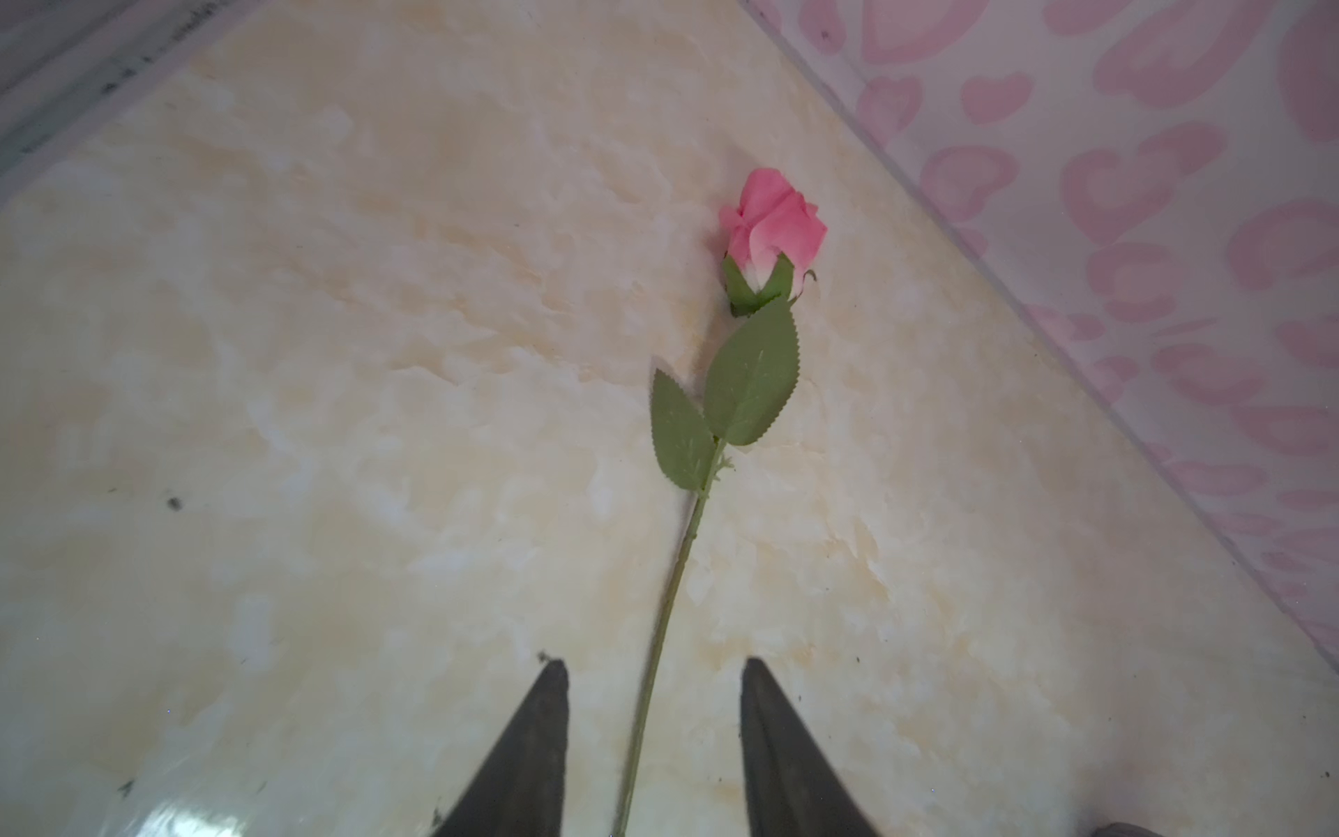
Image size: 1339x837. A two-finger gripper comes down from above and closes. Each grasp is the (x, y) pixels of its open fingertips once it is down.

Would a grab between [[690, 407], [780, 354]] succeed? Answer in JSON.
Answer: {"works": false, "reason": "slips"}

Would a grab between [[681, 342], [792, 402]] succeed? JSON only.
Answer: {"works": true}

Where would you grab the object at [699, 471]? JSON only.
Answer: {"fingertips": [[685, 302], [809, 322]]}

